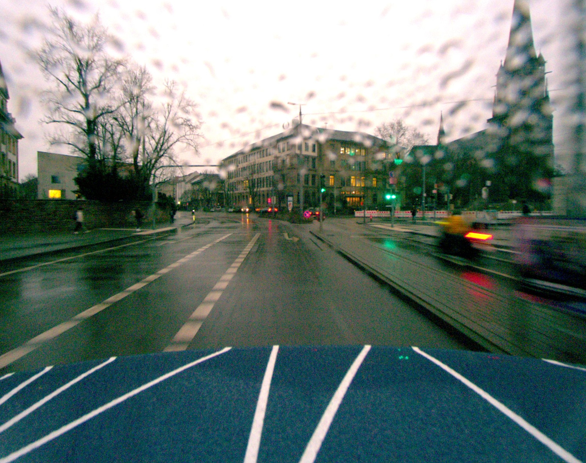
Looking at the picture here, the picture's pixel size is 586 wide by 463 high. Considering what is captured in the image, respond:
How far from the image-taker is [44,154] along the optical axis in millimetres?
60596

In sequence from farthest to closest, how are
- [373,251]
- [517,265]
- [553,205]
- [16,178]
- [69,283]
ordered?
[16,178] → [553,205] → [373,251] → [69,283] → [517,265]

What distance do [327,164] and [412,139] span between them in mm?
21362

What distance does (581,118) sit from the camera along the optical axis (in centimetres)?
239

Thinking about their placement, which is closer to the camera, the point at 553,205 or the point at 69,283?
the point at 69,283

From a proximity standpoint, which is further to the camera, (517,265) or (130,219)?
(130,219)

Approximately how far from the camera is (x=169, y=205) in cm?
3328

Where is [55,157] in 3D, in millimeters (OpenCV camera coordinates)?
(-58296, -17995, 61969)

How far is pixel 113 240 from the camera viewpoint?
47.2ft

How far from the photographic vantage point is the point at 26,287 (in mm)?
6187

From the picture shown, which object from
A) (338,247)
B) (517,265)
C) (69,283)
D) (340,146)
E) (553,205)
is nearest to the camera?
(517,265)

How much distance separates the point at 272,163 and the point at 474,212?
49.0 m

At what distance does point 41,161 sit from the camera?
2380 inches

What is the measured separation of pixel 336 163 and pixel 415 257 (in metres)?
65.8

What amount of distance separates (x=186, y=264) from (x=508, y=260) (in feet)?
25.8

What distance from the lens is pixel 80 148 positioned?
2567 cm

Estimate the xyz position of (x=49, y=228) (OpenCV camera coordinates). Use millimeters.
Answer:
(-17119, -247, 18079)

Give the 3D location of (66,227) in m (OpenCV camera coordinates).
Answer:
(-16.75, -0.33, 19.08)

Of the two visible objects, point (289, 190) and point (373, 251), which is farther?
point (289, 190)

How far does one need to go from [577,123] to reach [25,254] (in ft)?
48.5

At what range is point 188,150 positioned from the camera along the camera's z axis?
1059 inches

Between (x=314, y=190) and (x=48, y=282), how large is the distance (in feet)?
220

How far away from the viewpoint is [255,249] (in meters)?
11.1
